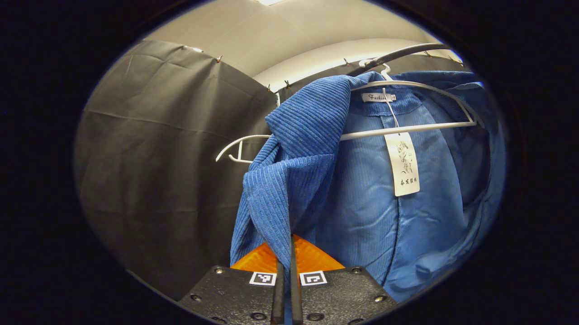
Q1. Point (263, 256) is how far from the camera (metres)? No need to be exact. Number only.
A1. 0.09

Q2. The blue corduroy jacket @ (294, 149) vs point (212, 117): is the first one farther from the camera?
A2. No.

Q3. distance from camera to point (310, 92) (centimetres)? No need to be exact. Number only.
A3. 13

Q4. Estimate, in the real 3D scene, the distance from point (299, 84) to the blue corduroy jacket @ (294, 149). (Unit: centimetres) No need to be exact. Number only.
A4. 108

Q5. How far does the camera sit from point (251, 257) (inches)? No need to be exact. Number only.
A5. 3

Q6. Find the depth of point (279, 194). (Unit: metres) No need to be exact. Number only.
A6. 0.11

